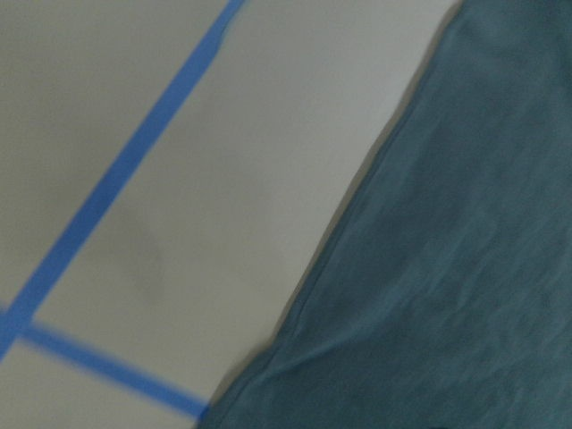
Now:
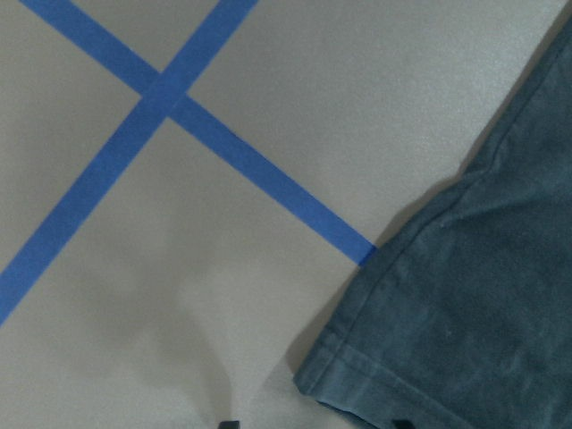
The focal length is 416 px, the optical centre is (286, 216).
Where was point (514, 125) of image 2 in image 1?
[310, 296]
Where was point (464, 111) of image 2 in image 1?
[269, 291]
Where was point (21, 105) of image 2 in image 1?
out of view
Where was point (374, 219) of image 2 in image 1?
[204, 386]
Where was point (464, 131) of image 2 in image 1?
[271, 306]
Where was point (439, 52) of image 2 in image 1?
[243, 252]
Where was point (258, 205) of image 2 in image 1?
[104, 394]
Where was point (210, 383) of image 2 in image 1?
out of view
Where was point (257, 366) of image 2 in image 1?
out of view
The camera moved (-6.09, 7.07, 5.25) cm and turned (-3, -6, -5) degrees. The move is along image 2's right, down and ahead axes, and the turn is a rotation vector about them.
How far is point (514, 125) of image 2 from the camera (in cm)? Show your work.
In image 1: (310, 296)
Lens distortion: small
With the camera's turn undone = (310, 296) rotated by (3, 6, 5) degrees = (348, 278)
Parallax in x = 348 - 514 = -166 px
Pixels from centre = 348 - 286 = 62 px
Depth = (focal length * move right - pixels from centre * move ahead) / parallax = (416 * (-6.09) - 62 * 5.25) / (-166) = (-2533.44 - 325.5) / (-166) = -2858.94 / (-166) = 17.2 cm
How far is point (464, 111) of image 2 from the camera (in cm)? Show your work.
In image 1: (269, 291)
Lens distortion: small
With the camera's turn undone = (269, 291) rotated by (3, 6, 5) degrees = (307, 269)
Parallax in y = 269 - 111 = 158 px
Pixels from centre = 269 - 216 = 53 px
Depth = (focal length * move down - pixels from centre * move ahead) / parallax = (416 * 7.07 - 53 * 5.25) / 158 = (2941.12 - 278.25) / 158 = 2662.87 / 158 = 16.9 cm
